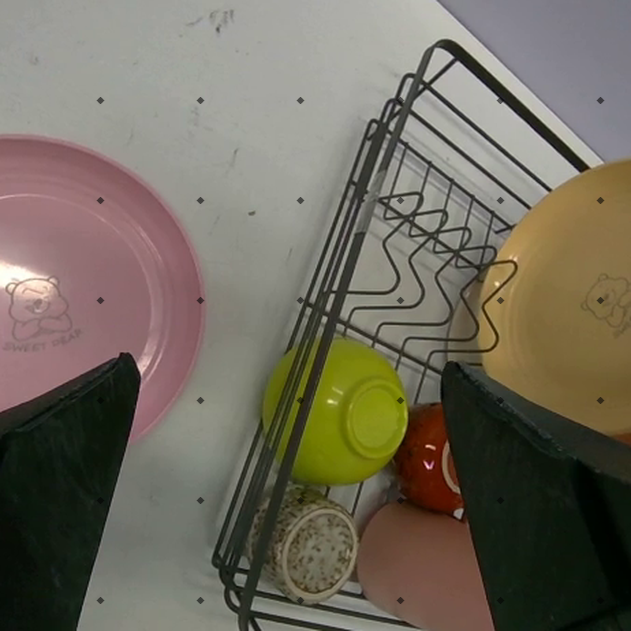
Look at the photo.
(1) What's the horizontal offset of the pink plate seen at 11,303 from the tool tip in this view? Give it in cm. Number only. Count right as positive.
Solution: -17.5
